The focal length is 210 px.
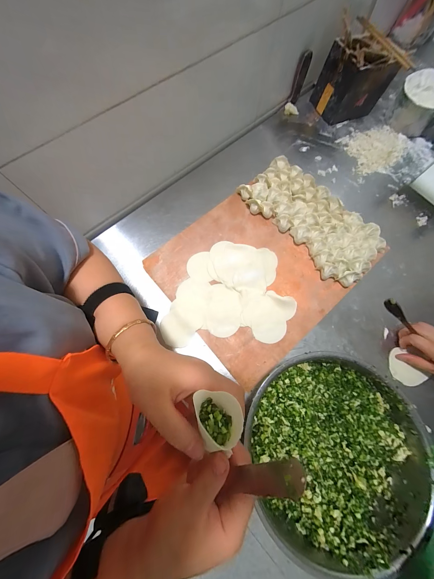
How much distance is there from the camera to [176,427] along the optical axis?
0.181 m

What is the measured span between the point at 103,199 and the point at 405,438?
2.451ft

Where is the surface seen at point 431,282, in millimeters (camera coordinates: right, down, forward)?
(506, -18, 511)

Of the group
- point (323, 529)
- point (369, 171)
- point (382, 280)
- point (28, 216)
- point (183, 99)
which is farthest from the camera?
point (369, 171)

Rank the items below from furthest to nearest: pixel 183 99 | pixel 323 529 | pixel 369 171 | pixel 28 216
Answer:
pixel 369 171 → pixel 183 99 → pixel 323 529 → pixel 28 216

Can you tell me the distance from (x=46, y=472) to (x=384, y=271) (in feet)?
2.148

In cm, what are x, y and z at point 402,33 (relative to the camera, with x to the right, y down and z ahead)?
(64.9, -89.9, 73.7)

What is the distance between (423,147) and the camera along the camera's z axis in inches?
24.76

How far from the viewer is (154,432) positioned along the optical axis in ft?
1.511

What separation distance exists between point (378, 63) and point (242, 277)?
2.042ft

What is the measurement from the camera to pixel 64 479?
17.1cm

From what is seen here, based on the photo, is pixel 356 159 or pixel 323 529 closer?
pixel 323 529

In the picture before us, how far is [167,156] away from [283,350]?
19.93 inches

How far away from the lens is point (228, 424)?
195 millimetres

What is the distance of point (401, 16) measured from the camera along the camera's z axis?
2.363 feet

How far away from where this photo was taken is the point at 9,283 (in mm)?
157

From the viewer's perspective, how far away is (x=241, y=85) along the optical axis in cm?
48.0

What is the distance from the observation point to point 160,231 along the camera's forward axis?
19.75 inches

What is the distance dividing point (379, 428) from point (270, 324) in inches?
9.49

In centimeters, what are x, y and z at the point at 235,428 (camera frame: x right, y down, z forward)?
(1.7, 12.6, 19.3)

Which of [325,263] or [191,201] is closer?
[325,263]

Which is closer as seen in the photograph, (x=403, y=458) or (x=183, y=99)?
(x=403, y=458)

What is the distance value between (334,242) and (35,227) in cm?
53.5
